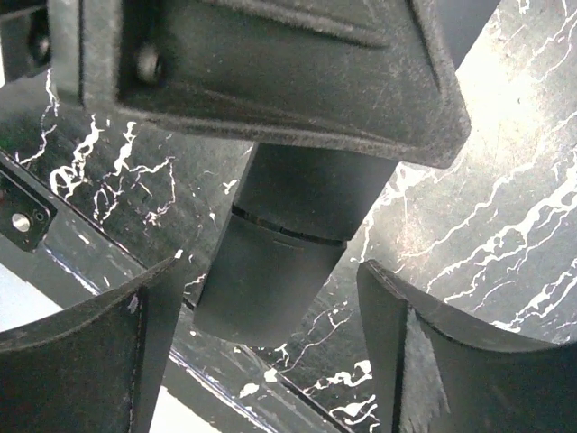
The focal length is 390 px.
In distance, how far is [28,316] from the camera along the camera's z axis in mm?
463

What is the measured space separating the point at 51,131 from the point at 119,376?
34.5 centimetres

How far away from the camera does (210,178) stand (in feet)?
1.14

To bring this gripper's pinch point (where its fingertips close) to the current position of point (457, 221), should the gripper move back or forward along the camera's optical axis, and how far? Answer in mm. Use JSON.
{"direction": "forward", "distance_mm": 166}

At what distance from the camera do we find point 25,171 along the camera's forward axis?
0.39 metres

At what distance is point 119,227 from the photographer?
38.7 cm

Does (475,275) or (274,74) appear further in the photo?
(475,275)

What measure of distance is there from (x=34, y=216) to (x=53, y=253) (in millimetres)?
45

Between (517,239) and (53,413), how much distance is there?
13.04 inches

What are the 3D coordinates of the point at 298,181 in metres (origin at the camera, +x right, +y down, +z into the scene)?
(0.003, -0.009, 0.104)

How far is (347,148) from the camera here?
0.289 ft

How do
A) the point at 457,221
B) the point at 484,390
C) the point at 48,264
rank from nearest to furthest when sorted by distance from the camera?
the point at 484,390, the point at 457,221, the point at 48,264

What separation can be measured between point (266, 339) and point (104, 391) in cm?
6.5

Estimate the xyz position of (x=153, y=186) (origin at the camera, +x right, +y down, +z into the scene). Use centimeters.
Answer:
(-12.5, -2.8, 36.2)

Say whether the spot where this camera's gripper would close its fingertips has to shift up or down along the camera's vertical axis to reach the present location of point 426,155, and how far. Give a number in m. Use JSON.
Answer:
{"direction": "up", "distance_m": 0.034}

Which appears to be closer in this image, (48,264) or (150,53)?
(150,53)

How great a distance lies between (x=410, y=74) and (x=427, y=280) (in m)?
0.29

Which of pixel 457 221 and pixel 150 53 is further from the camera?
pixel 457 221

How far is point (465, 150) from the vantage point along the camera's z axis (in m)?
0.29

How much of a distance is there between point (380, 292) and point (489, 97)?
22.7cm

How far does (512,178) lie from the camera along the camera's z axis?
29.4cm

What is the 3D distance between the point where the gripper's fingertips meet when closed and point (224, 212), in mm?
215

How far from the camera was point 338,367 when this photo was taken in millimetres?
395

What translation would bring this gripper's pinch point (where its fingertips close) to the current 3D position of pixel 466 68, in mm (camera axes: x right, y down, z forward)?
(133, -123, 125)

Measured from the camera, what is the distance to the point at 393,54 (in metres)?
0.08

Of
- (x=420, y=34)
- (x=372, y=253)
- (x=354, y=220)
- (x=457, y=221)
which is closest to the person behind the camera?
(x=420, y=34)

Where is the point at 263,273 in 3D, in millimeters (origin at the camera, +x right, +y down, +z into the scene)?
(-8, 18, 121)
